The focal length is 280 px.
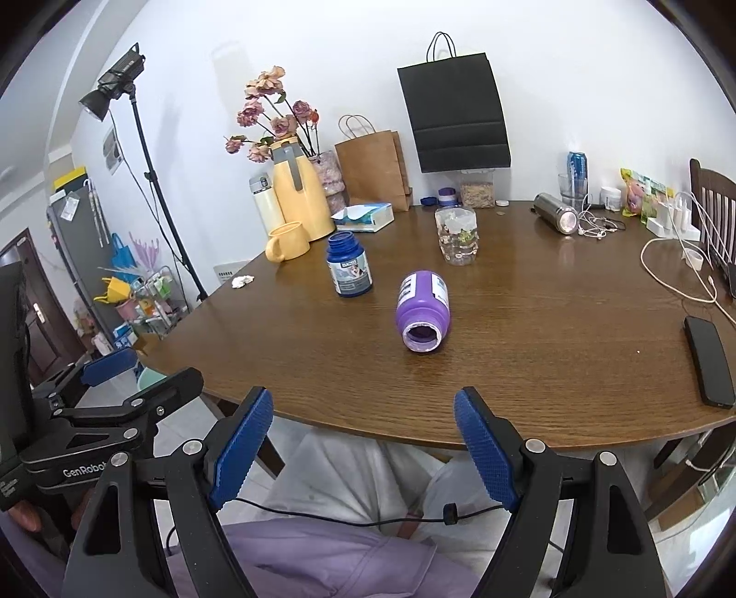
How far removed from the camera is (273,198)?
26.81 inches

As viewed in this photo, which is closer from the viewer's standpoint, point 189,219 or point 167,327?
point 189,219

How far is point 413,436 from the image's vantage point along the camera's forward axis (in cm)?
23.0

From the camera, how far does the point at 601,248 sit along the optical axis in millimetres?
402

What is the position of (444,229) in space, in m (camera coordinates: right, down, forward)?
(0.128, -0.133, 0.431)

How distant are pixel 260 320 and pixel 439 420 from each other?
0.35 m

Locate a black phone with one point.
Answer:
[709, 364]

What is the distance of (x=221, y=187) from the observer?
3.547 feet

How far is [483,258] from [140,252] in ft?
7.66

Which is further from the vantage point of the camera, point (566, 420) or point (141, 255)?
point (141, 255)

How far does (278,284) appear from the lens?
574mm

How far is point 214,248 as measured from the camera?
1.34 m

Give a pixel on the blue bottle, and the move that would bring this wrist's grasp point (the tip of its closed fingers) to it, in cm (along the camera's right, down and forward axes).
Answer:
(348, 265), offset (-2.5, -10.7, 29.1)

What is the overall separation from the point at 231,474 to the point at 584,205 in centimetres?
84.3

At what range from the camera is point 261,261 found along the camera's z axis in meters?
0.73

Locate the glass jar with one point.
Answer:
[457, 235]

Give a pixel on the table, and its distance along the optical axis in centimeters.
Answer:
(552,350), 26.2 centimeters

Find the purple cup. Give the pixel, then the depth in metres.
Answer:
(423, 311), 0.287 metres

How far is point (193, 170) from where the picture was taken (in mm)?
1069

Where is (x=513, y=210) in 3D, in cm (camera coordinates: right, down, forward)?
(39.7, -27.2, 64.6)

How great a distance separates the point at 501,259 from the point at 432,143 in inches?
15.56

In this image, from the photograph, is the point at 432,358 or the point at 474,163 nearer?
the point at 432,358
